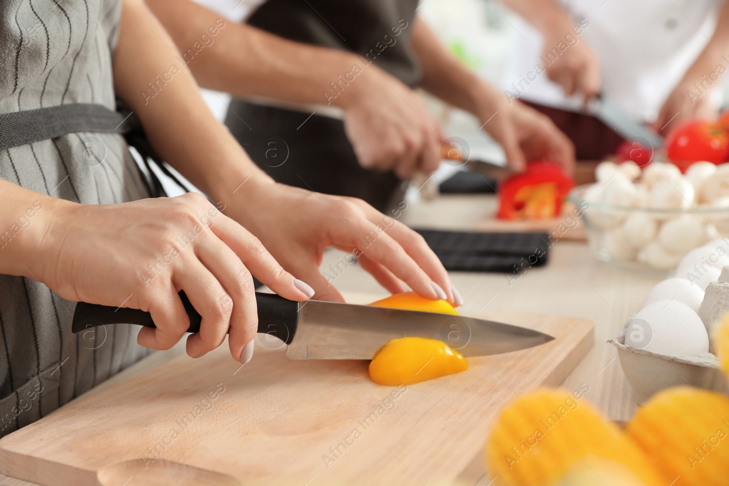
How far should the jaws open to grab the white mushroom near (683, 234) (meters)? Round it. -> about 0.04 meters
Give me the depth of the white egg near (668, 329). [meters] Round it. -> about 0.56 meters
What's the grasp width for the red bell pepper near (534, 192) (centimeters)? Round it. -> about 7 centimeters
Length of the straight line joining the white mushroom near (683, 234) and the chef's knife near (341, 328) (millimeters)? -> about 335 millimeters
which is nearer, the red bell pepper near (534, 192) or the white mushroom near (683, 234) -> the white mushroom
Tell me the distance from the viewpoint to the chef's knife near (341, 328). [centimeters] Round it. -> about 63 centimeters
